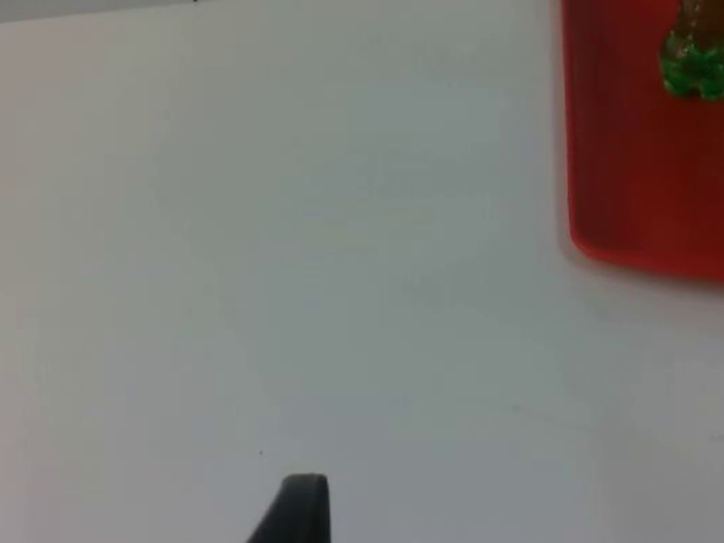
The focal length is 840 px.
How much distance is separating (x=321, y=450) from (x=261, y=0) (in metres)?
0.448

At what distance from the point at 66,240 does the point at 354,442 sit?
250 millimetres

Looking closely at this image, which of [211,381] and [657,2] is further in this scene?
[657,2]

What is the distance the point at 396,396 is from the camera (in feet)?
1.526

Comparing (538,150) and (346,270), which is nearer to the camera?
(346,270)

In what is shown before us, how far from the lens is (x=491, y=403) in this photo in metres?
0.458

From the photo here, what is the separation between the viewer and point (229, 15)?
72.9 centimetres

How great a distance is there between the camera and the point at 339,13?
0.722 meters

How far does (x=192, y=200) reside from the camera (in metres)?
0.580

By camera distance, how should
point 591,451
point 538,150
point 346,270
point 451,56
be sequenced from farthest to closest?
point 451,56 > point 538,150 > point 346,270 > point 591,451

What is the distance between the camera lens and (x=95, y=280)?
0.536 meters

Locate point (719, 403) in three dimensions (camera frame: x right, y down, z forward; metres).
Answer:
(0.190, 0.071, 0.451)

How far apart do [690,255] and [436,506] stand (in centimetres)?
22.3

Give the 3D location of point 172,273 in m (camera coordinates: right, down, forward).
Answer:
(-0.121, 0.001, 0.537)

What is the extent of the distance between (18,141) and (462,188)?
0.333m

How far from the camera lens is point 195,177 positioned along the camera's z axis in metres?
0.596

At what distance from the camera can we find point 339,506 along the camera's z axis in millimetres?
424

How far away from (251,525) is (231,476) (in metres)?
0.030

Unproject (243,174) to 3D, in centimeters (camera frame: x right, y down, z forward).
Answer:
(-8.4, -6.8, 59.5)

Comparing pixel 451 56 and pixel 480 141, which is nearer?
pixel 480 141

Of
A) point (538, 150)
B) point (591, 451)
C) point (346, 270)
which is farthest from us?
point (538, 150)

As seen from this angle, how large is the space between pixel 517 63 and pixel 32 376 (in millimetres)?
419

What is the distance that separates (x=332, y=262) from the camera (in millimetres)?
534
